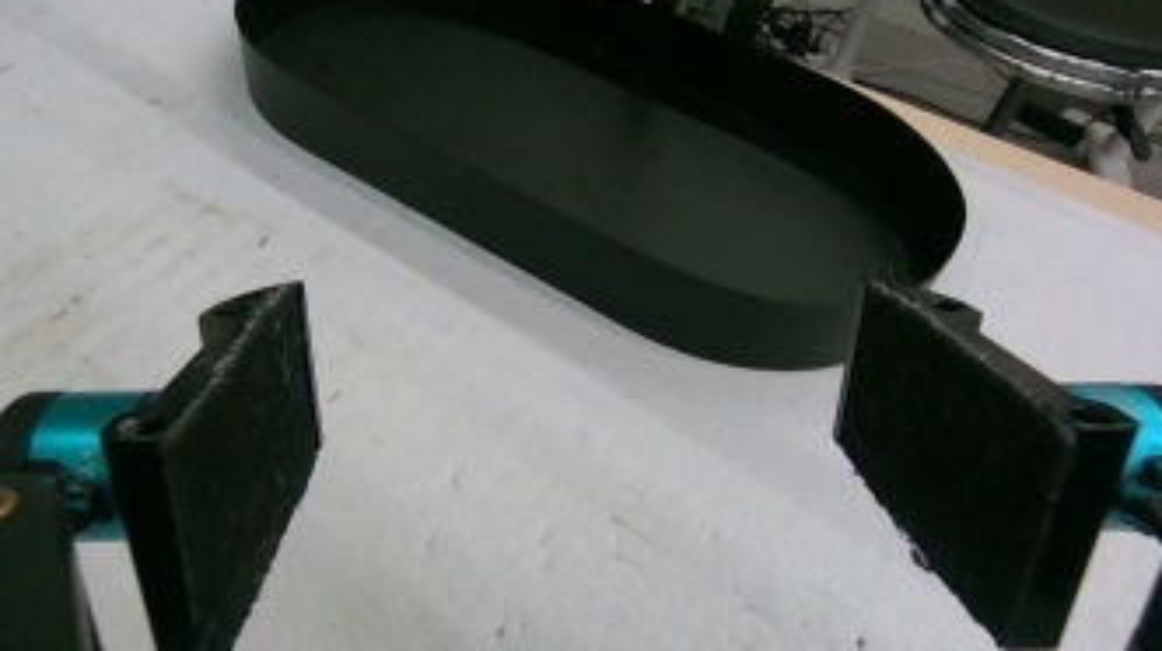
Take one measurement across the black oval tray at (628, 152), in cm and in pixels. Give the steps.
Actual size ≈ 28.8 cm
Edges: (238, 7), (920, 280)
Apparent size = sqrt((920 - 238)^2 + (280 - 7)^2) = 735 px
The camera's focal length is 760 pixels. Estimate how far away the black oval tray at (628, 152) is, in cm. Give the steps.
Distance from the camera = focal length * actual size / apparent size = 760 * 28.8 / 735 = 29.8 cm
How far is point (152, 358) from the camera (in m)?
0.215
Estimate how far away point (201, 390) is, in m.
0.080
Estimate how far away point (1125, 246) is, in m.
0.315
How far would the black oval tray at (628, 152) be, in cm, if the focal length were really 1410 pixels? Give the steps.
Distance from the camera = focal length * actual size / apparent size = 1410 * 28.8 / 735 = 55.2 cm
